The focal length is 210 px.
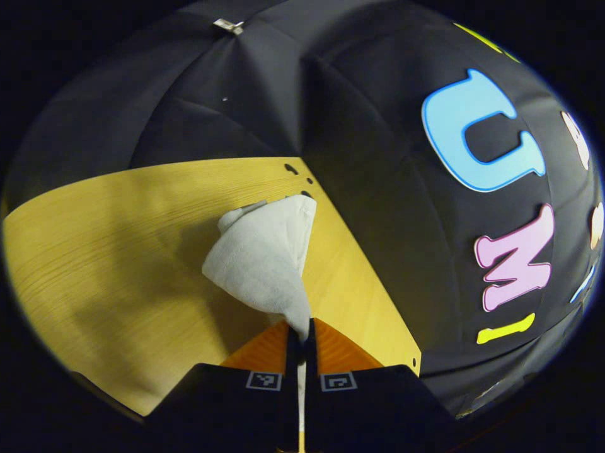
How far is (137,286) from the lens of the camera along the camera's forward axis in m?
0.13

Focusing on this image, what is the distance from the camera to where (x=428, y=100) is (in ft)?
0.86

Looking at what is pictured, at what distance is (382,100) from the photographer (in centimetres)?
36.1

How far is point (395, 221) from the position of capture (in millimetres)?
521

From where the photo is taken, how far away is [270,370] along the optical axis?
2.51 inches

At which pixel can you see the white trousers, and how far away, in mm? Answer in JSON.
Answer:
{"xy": [266, 255], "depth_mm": 128}

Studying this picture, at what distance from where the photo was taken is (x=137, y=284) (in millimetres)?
130

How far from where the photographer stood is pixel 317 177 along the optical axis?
63.5 cm

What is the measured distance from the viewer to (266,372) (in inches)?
2.45

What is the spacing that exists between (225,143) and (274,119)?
0.572 feet

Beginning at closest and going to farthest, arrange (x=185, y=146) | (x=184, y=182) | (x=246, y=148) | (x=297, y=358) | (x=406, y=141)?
(x=297, y=358), (x=184, y=182), (x=406, y=141), (x=185, y=146), (x=246, y=148)

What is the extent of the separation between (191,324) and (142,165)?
57.6 cm

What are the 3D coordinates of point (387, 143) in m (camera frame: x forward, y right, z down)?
(0.418, 0.205, -0.229)

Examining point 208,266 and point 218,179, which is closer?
point 208,266

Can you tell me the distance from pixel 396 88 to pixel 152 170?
51.3 cm

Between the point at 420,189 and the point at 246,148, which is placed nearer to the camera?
the point at 420,189

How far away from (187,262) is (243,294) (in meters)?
0.11

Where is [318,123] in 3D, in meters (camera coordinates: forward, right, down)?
(0.513, 0.046, -0.338)
